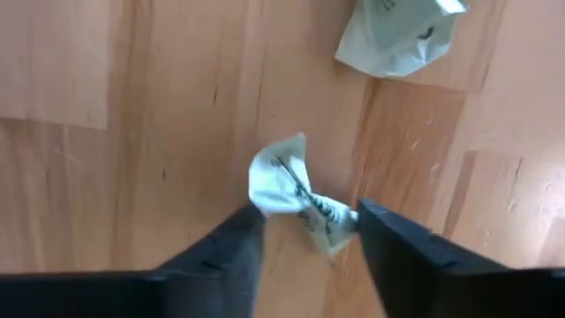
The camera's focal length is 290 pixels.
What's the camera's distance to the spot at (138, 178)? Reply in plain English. Roughly 3.8 in.
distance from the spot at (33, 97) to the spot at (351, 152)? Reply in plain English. About 4.1 in, straight-line.
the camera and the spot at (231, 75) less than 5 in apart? yes
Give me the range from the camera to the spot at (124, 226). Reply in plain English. Maybe 3.9 in.
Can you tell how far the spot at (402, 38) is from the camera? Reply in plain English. It's about 3.5 in away.
